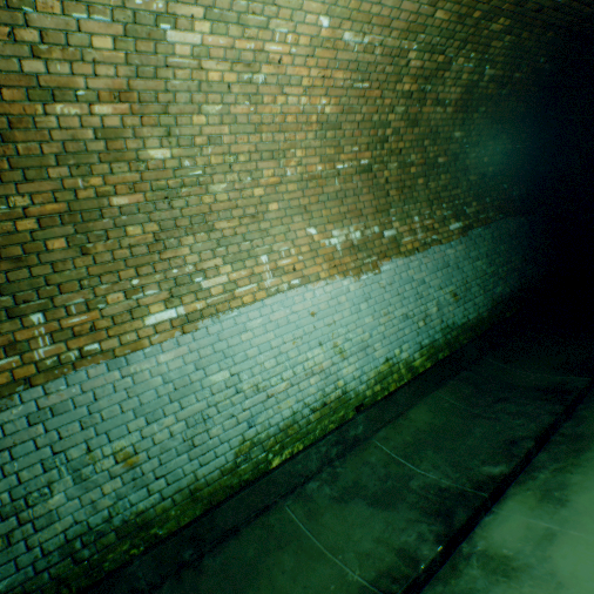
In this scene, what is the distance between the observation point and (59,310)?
10.1ft

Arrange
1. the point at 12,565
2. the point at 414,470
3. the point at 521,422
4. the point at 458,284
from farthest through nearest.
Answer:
the point at 458,284, the point at 521,422, the point at 414,470, the point at 12,565

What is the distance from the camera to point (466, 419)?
450 centimetres

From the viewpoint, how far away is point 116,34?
273 cm

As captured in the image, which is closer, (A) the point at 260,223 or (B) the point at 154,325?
(B) the point at 154,325

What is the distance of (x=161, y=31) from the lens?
2.87 meters

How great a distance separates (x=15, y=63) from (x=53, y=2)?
0.48 m

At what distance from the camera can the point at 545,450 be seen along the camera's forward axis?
12.5 feet

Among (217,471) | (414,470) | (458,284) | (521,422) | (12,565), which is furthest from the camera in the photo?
(458,284)

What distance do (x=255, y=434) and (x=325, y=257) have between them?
222 centimetres

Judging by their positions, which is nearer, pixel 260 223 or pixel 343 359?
pixel 260 223

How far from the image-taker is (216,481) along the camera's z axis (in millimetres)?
3548

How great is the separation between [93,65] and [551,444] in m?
5.33

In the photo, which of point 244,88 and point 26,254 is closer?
point 26,254

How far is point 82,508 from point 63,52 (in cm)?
343

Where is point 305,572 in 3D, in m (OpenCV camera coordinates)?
(0.07, 2.15, 3.01)

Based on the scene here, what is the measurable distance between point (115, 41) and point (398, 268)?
4147mm

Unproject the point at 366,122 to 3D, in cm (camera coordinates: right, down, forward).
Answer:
(91, -227, 482)

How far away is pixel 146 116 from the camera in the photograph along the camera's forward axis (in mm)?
3194

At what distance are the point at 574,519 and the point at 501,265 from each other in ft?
16.1

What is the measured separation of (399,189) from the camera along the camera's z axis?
558 centimetres

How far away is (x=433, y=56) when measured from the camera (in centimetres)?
481

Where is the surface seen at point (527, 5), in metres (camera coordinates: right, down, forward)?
(2.90, -3.67, 4.64)
